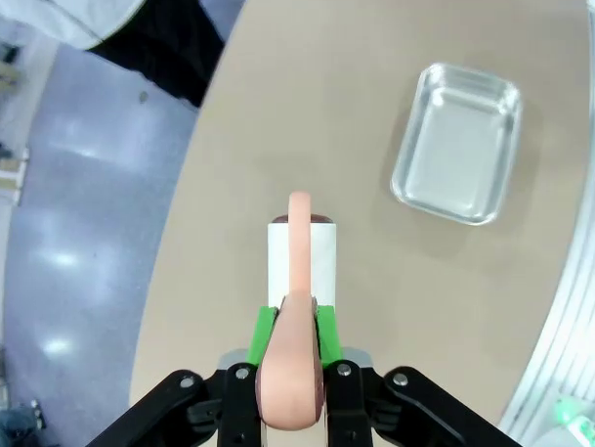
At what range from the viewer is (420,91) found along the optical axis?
0.389 meters

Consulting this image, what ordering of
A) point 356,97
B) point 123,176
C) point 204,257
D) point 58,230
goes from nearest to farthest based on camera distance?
point 356,97
point 204,257
point 123,176
point 58,230

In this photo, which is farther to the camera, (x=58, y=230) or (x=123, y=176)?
(x=58, y=230)

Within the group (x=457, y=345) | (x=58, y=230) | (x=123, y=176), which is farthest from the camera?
(x=58, y=230)

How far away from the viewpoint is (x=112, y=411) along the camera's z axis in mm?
1691

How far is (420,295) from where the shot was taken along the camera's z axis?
0.426 meters

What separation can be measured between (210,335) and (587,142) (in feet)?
2.041

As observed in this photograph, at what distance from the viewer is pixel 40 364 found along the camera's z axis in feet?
6.553

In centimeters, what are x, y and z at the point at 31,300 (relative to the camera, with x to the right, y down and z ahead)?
(-195.8, 55.6, 206.1)

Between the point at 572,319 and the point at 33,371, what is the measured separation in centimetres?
311.6

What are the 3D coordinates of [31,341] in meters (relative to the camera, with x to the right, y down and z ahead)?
(-2.009, 0.881, 2.049)

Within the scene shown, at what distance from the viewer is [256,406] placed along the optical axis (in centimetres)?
9.3

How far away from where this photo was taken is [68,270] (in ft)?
6.199

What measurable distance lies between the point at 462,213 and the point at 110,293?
183.6cm

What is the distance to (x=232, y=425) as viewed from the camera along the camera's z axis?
8.4cm

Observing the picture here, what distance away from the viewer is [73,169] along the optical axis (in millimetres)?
1942

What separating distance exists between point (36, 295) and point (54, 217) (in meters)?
0.614

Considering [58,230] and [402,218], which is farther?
[58,230]

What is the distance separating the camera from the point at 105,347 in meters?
1.724

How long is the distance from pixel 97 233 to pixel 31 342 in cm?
123.5

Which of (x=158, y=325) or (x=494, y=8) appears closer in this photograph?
(x=494, y=8)

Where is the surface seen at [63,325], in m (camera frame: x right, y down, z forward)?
(-1.520, 0.650, 1.890)

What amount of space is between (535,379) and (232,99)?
2.296ft
